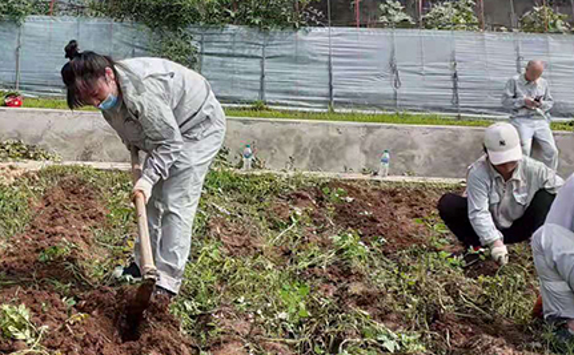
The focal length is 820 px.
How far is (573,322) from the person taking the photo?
438 centimetres

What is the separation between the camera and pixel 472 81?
14.4 m

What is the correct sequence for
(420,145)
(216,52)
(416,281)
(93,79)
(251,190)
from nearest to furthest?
(93,79) < (416,281) < (251,190) < (420,145) < (216,52)

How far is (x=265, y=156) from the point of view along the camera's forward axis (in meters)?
10.5

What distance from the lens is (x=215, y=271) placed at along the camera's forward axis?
208 inches

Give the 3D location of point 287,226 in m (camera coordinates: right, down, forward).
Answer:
(-0.01, 0.41, 6.95)

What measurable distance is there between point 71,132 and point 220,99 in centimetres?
407

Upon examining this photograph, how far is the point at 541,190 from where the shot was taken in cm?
577

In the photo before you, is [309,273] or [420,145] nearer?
[309,273]

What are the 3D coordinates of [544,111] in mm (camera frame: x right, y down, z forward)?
(2890, -764, 9675)

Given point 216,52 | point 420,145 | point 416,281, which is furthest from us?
point 216,52

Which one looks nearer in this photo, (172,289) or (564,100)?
(172,289)

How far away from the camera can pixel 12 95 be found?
38.2 ft

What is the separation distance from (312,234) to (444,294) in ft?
5.91

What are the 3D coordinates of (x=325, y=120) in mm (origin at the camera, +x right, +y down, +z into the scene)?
(516, -782, 11286)

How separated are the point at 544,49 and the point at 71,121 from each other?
8533 mm

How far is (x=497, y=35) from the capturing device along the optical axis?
14498 mm

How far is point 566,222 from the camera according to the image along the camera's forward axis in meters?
4.45

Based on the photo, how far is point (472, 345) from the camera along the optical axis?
4.37 metres

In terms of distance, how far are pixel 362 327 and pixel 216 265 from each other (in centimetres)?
135

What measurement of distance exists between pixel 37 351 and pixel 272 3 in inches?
433

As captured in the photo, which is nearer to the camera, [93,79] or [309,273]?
[93,79]

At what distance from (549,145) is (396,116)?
3.76m
